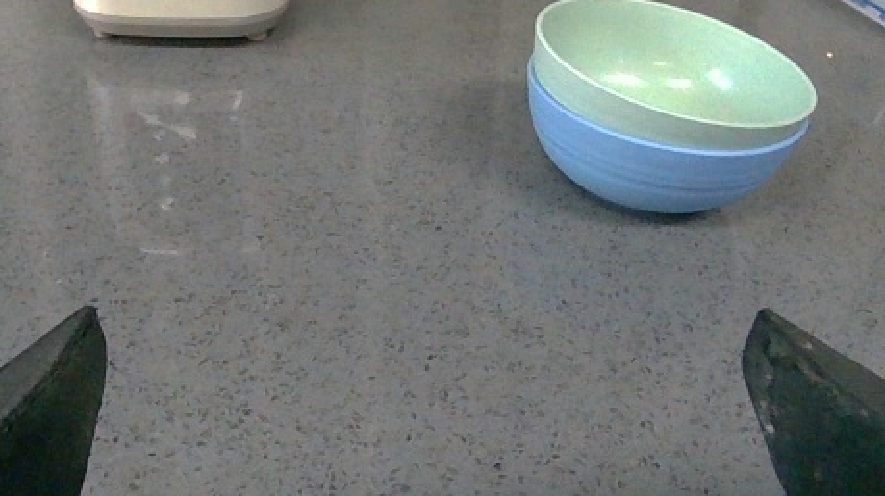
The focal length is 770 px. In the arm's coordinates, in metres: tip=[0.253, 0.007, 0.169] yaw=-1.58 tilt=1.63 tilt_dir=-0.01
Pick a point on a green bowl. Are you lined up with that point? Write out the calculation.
Green bowl: at (657, 72)
Going straight down, the gripper lands: below the image
Error right in the image ~ 0.174 m
Error up in the image ~ 0.341 m
Image right, in the arm's axes = (cos(yaw), sin(yaw)) = (cos(-1.58), sin(-1.58)) = (-0.009, -1.000)
Image up, in the arm's axes = (-sin(yaw), cos(yaw)) = (1.000, -0.009)
Move = error right * image right + error up * image up = 0.174 * (-0.009, -1.000) + 0.341 * (1.000, -0.009) = (0.339, -0.177) m
Goal = tip + move = (0.253, 0.007) + (0.339, -0.177) = (0.592, -0.170) m
Distance to move = sqrt(0.339**2 + (-0.177)**2) = 0.382 m
Lined up (within 0.02 m)? 0.382 >= 0.02, so no
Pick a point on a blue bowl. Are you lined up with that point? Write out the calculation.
Blue bowl: at (639, 173)
Going straight down, the gripper lands: below the image
Error right in the image ~ 0.129 m
Error up in the image ~ 0.231 m
Image right, in the arm's axes = (cos(yaw), sin(yaw)) = (cos(-1.58), sin(-1.58)) = (-0.009, -1.000)
Image up, in the arm's axes = (-sin(yaw), cos(yaw)) = (1.000, -0.009)
Move = error right * image right + error up * image up = 0.129 * (-0.009, -1.000) + 0.231 * (1.000, -0.009) = (0.230, -0.131) m
Goal = tip + move = (0.253, 0.007) + (0.230, -0.131) = (0.483, -0.124) m
Distance to move = sqrt(0.230**2 + (-0.131)**2) = 0.265 m
Lined up (within 0.02 m)? 0.265 >= 0.02, so no
